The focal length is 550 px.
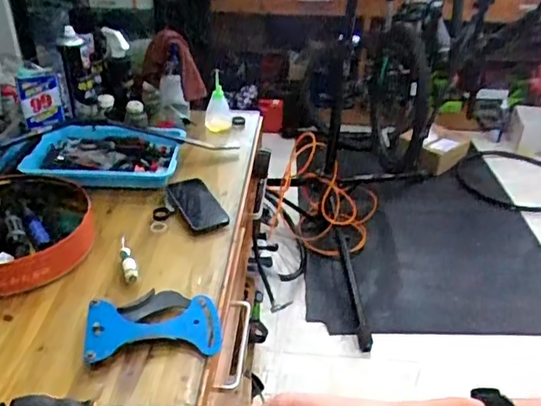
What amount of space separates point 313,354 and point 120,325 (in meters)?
1.239

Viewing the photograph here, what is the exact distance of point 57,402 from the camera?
69.5 centimetres

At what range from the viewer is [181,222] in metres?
1.104

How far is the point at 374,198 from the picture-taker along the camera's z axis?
2.645 metres

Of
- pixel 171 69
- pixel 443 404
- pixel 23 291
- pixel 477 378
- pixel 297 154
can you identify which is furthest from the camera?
pixel 297 154

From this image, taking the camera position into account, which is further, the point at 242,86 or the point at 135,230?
the point at 242,86

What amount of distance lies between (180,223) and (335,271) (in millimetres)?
1334

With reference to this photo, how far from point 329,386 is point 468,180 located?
4.571 feet

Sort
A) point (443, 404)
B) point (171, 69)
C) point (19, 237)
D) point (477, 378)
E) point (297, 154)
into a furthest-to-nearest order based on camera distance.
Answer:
1. point (297, 154)
2. point (477, 378)
3. point (171, 69)
4. point (19, 237)
5. point (443, 404)

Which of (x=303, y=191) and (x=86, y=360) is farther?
(x=303, y=191)

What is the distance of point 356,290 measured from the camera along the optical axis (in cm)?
217.6

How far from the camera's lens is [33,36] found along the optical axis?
1389 millimetres

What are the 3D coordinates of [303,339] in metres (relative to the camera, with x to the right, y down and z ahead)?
(0.117, 0.483, 1.949)

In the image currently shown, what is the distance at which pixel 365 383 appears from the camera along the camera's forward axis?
1.958 metres

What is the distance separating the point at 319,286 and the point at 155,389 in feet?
4.979

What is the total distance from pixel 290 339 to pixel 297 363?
0.318 ft

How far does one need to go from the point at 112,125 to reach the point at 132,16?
0.791ft

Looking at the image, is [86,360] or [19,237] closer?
[86,360]

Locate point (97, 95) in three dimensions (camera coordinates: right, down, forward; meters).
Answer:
(-0.409, -0.253, 1.307)

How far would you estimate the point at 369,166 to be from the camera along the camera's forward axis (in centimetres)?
276.3

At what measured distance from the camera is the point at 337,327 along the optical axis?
2.018 metres

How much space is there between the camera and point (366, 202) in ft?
8.536

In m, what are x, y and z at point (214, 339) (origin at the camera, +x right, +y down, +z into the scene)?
(-0.085, 0.207, 0.838)
